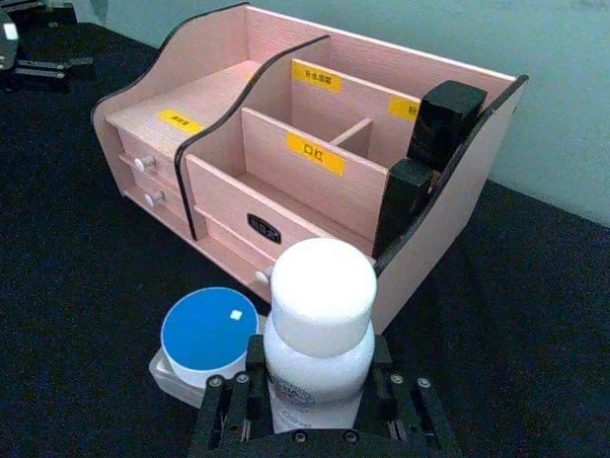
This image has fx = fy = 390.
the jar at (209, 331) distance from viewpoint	0.215 metres
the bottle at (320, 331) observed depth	0.116 metres
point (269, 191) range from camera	0.318 metres
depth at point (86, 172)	0.407 metres
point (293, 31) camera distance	0.363 metres
